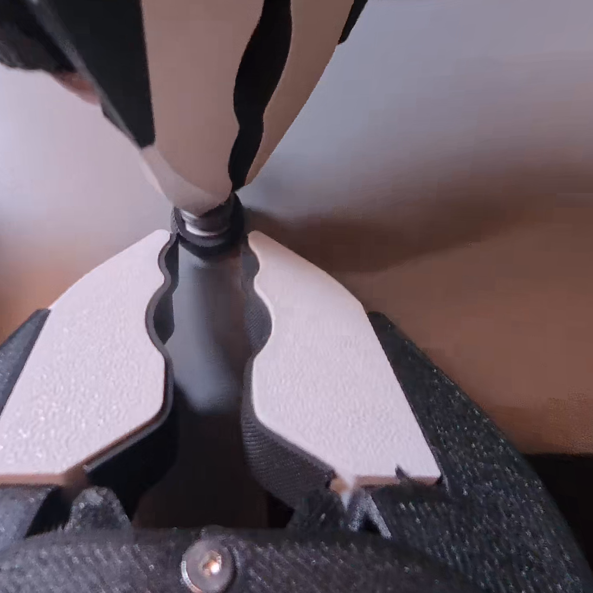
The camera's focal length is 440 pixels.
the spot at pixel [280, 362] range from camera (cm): 8.4
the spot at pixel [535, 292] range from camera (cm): 15.9
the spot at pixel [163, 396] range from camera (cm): 7.3
